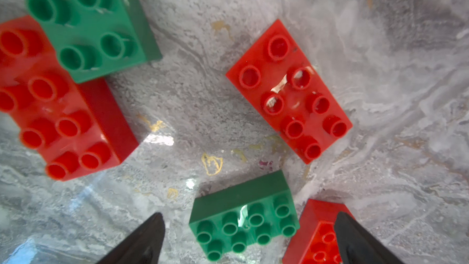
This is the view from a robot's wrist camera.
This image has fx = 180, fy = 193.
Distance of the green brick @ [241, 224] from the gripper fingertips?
0.018 meters
